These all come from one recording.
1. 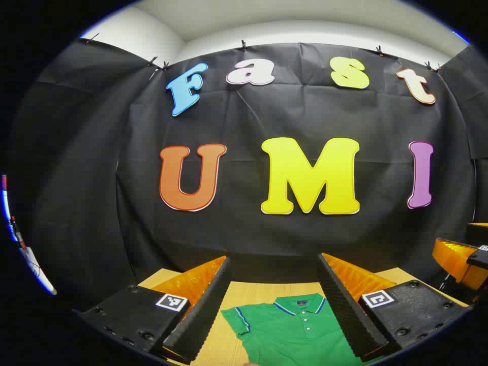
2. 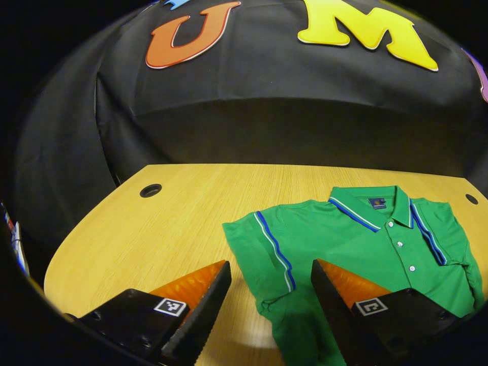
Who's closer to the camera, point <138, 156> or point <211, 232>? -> point <211, 232>
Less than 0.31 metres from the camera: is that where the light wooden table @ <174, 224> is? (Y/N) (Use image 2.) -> Y
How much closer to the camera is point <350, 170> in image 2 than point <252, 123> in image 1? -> 0.219 metres
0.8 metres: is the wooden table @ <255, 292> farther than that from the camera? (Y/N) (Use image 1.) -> N
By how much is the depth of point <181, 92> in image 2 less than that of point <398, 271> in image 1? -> 0.059 metres
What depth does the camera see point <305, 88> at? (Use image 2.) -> 0.205 metres
